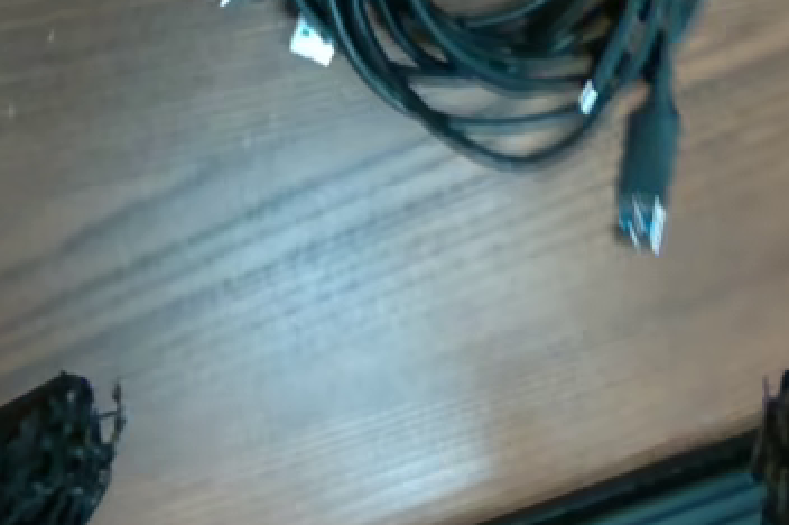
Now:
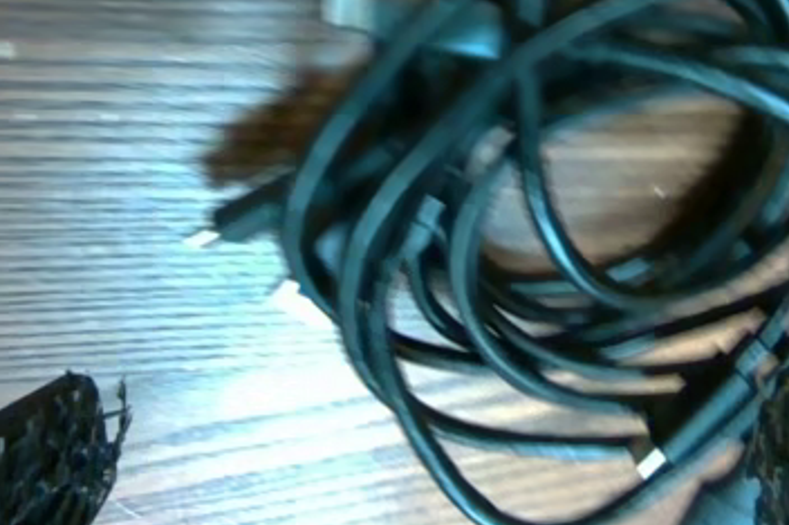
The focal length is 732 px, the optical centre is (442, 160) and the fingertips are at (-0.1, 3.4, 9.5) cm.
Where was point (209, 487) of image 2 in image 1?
[286, 262]
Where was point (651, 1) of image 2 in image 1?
out of view
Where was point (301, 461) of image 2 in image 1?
[352, 224]
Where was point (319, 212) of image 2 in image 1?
out of view
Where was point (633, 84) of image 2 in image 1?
out of view
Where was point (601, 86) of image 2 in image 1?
out of view
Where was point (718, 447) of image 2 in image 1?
[631, 83]
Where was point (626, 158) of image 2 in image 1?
out of view
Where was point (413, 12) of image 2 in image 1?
out of view
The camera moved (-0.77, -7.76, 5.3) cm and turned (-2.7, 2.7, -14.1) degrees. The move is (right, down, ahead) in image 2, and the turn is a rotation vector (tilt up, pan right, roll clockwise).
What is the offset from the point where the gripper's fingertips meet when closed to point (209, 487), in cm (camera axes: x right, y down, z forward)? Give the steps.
In image 1: (286, 262)
Lens distortion: small
Without the rotation = (286, 262) rotated by (2.7, -2.7, 14.1) degrees = (234, 183)
Parallax in y = 183 - 487 = -304 px
Pixels from centre = 183 - 160 = 23 px
Depth = (focal length · move down - pixels from centre · move ahead) / parallax = (732 · (-7.76) - 23 · 5.3) / (-304) = (-5680.32 - 121.9) / (-304) = -5802.22 / (-304) = 19.1 cm
Right of the camera = (x - centre x) · depth / focal length = (209 - 442) · 19.1 / 732 = -6.1 cm
Down from the camera = (y - centre y) · depth / focal length = (487 - 160) · 19.1 / 732 = 8.5 cm
Offset = (right, down, depth) - fingertips = (-6.1, 8.5, 19.1) - (-0.1, 3.4, 9.5) = (-6.0, 5.1, 9.6) cm
Is that point where the fingertips would close? no
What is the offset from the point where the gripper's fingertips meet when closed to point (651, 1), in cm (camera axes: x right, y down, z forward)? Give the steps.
In image 1: out of view, so can't triangulate
Depth ≈ 10.0 cm
Right of the camera = (x - centre x) · depth / focal length = (651 - 442) · 10.0 / 732 = 2.9 cm
Down from the camera = (y - centre y) · depth / focal length = (1 - 160) · 10.0 / 732 = -2.2 cm
Offset = (right, down, depth) - fingertips = (2.9, -2.2, 10.0) - (-0.1, 3.4, 9.5) = (3.0, -5.6, 0.5) cm
Is that point where the fingertips would close? no
